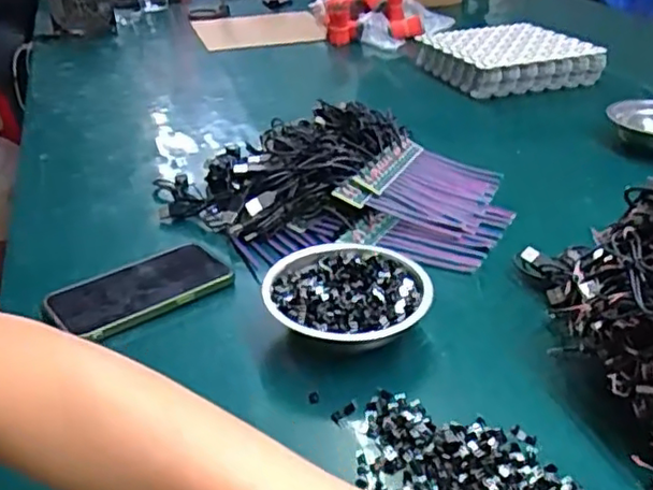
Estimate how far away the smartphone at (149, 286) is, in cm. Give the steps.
Edges: (50, 324), (224, 262)
Actual size parallel to the image plane ≈ 15.7 cm
Size in pixels = sqrt((224 - 50)^2 + (324 - 262)^2) = 185 px
Focal length ≈ 680 px
Distance = focal length * actual size / size in pixels = 680 * 15.7 / 185 = 57.7 cm
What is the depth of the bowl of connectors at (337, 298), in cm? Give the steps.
Edges: (260, 288), (431, 307)
Actual size parallel to the image plane ≈ 13.5 cm
Size in pixels = sqrt((431 - 260)^2 + (307 - 288)^2) = 172 px
Distance = focal length * actual size / size in pixels = 680 * 13.5 / 172 = 53.4 cm
